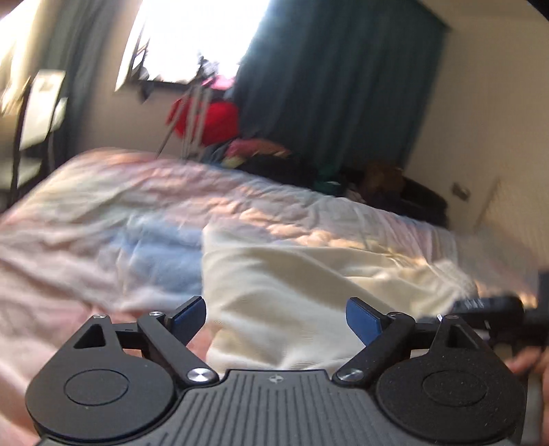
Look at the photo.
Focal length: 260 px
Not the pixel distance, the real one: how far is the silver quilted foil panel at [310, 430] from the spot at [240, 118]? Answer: silver quilted foil panel not visible
At which pixel can you see a bed, and how far away, in feet? Answer: [103, 206], 1.3 ft
please estimate depth for the spot at [456, 69] Answer: about 4.6 ft
How far does the spot at [188, 190] lie from the point of view of this shot? Answer: about 1.8 ft
